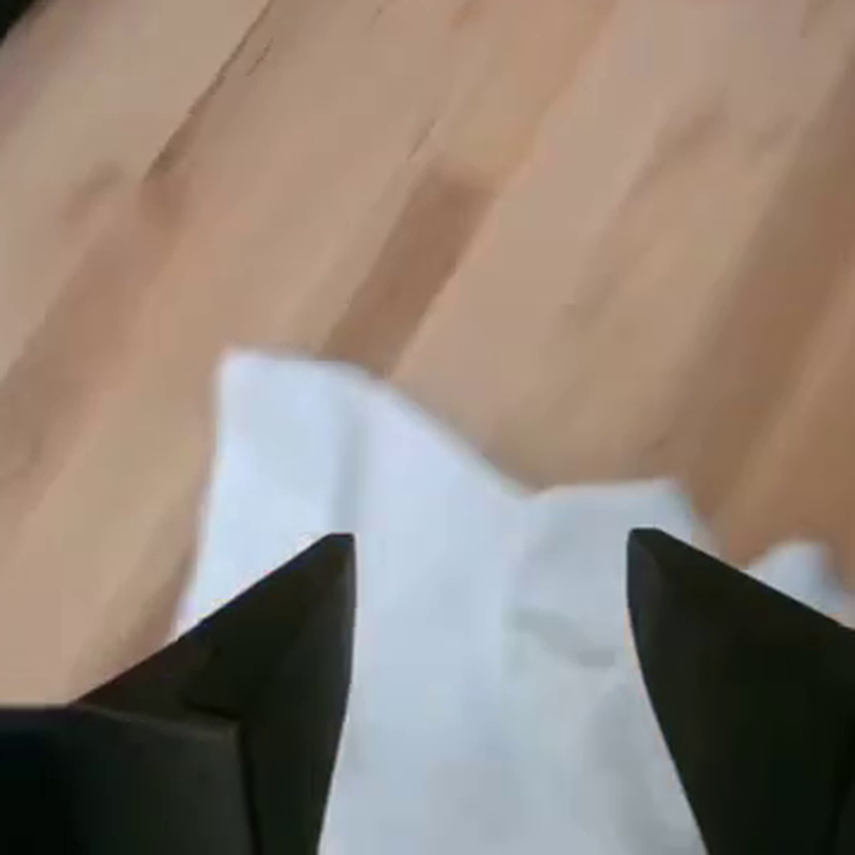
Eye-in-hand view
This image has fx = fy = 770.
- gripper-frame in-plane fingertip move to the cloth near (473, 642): right 3 millimeters; down 87 millimeters
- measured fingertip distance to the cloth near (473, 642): 138 millimeters
